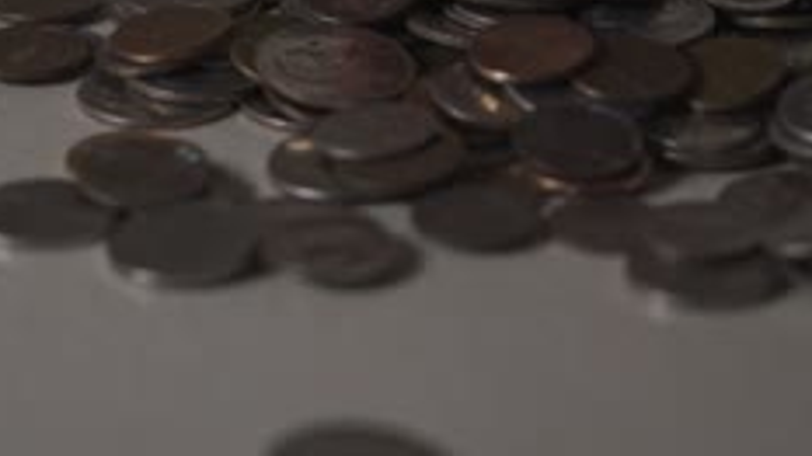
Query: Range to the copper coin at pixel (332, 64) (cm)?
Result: Estimated at 43.8cm.
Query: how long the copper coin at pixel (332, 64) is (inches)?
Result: I'd put the copper coin at pixel (332, 64) at 0.9in.
